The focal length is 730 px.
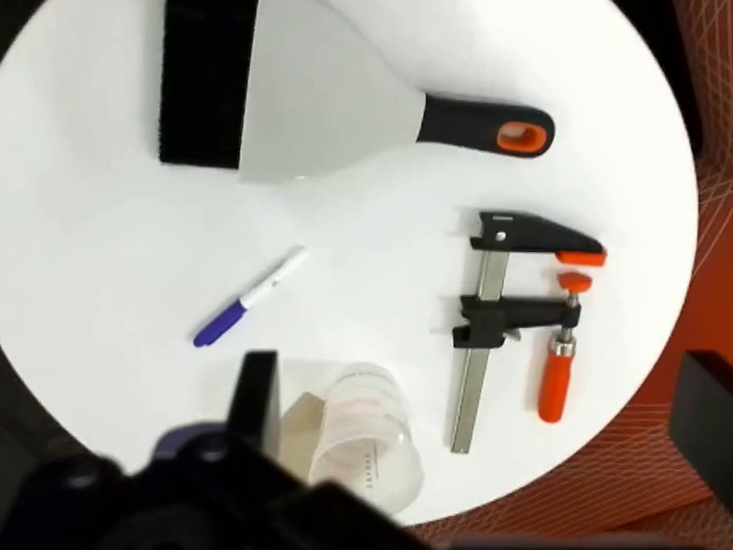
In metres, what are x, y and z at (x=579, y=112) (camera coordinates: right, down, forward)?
(0.161, -0.124, 0.568)

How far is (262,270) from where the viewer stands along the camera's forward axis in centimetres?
61.4

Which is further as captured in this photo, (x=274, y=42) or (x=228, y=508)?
(x=274, y=42)

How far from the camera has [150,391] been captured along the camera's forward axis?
2.205 ft

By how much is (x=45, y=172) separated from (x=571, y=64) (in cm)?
40.8

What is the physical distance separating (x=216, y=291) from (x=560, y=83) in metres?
0.322

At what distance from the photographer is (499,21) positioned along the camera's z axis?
53.2 centimetres

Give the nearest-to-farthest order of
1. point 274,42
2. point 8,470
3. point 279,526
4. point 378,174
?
1. point 279,526
2. point 274,42
3. point 378,174
4. point 8,470

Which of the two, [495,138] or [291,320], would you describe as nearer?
[495,138]

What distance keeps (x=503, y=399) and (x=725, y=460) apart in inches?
22.22

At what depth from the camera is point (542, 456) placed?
0.736 meters

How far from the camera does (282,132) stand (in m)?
0.540

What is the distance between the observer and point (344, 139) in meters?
0.545

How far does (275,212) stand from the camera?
1.934 ft

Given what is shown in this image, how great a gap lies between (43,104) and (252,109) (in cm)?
15.6

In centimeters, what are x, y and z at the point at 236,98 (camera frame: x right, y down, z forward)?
(-9.5, -12.8, 53.1)

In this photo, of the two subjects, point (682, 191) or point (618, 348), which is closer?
point (682, 191)

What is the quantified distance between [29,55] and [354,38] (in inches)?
9.12

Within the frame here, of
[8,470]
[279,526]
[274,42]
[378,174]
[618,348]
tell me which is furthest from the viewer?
[8,470]

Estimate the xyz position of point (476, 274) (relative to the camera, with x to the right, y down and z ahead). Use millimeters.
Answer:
(93, 0, 628)

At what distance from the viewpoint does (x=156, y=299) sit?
0.623m

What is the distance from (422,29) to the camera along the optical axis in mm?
530

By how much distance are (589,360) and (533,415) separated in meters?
0.078
